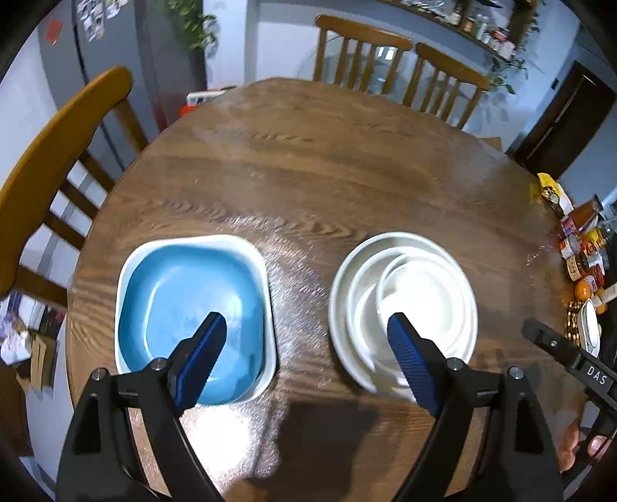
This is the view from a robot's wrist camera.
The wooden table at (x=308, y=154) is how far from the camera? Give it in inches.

12.3 inches.

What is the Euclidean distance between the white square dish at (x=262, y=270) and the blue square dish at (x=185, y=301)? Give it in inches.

3.0 inches.

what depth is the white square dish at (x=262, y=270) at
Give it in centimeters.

19.7 centimeters.

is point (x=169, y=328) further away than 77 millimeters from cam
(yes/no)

Yes.

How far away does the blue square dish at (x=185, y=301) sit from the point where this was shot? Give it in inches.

7.4 inches.

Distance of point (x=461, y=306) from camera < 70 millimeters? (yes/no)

No.

